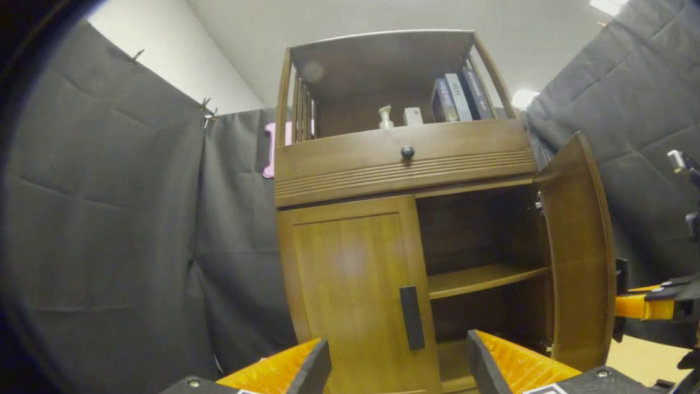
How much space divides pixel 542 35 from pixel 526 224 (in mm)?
2282

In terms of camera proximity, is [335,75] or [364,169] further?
[335,75]

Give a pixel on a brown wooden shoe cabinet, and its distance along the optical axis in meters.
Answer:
(403, 155), 0.517 meters

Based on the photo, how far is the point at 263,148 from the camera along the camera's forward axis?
1.284 meters

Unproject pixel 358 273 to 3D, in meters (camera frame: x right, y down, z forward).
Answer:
(0.013, 0.165, 0.485)

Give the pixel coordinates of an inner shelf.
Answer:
(477, 279)

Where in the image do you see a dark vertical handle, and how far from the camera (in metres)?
[411,317], 0.434 metres

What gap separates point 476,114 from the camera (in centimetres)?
70.0

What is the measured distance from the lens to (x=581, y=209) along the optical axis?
312 millimetres

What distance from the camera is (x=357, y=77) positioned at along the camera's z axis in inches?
35.44

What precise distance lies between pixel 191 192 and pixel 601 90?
1.907 metres

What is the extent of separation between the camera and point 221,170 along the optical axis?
1.213 metres

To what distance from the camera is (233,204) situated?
3.789 feet

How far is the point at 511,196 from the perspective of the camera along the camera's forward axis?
61.4 centimetres

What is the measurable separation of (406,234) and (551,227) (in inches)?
12.01

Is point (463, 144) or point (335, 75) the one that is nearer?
point (463, 144)

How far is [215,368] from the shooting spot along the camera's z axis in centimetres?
80.3

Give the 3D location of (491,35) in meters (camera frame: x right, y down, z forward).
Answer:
(1.133, -1.621, 1.639)

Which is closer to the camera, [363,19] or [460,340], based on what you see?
[460,340]

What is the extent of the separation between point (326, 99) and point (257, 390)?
1087 millimetres
